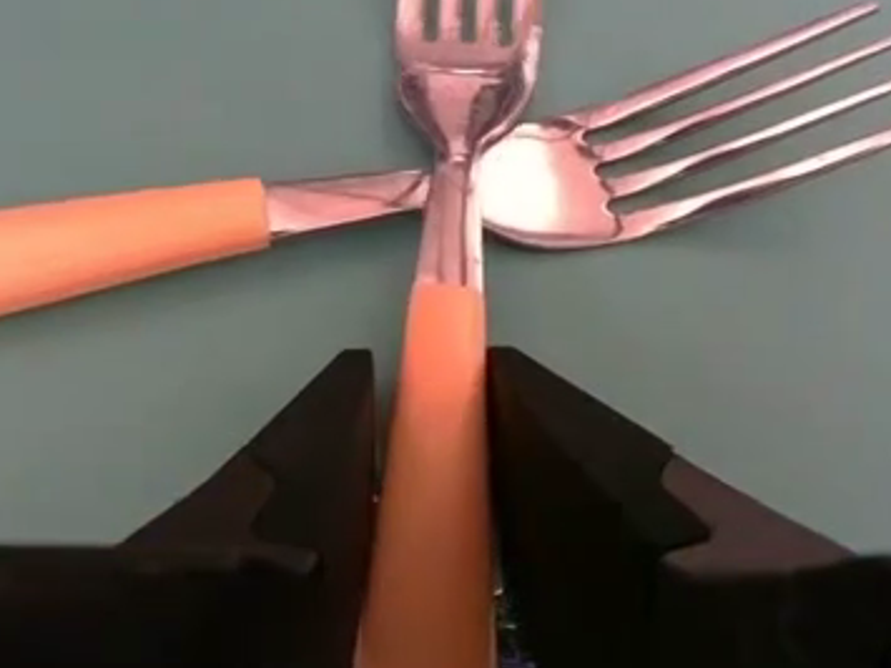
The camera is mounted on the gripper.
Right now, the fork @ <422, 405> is 0.013 m from the gripper tips.
